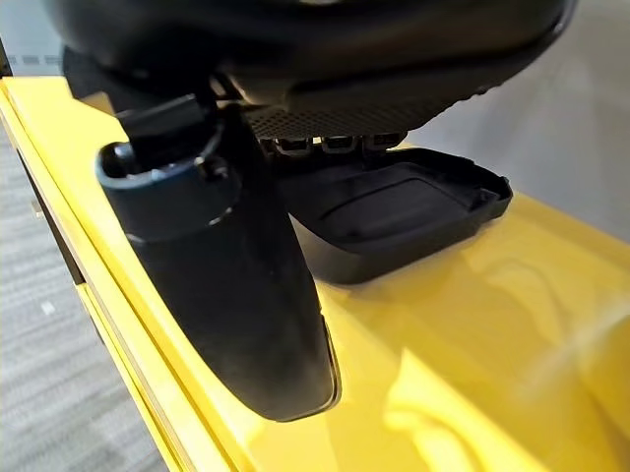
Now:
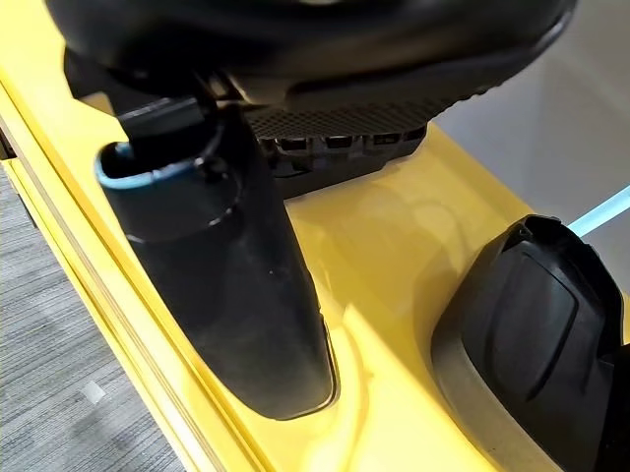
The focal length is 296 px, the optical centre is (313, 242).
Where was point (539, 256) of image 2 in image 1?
out of view
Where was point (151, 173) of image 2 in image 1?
on the gripper
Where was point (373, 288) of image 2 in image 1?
[545, 409]
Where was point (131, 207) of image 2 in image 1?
on the gripper
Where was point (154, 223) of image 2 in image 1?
on the gripper
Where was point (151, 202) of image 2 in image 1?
on the gripper
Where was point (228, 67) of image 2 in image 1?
on the gripper
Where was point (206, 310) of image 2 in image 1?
on the gripper
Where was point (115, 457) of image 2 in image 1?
out of view
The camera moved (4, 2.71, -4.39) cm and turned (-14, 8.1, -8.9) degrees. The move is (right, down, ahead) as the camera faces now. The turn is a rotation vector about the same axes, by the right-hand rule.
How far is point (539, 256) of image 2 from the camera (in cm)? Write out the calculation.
Same point in image 1: out of view, so can't triangulate
Depth by eye ≈ 32.2 cm
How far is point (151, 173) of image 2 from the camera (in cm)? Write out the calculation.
Same point in image 1: it moves with the camera, so can't triangulate
Depth by eye ≈ 5.2 cm
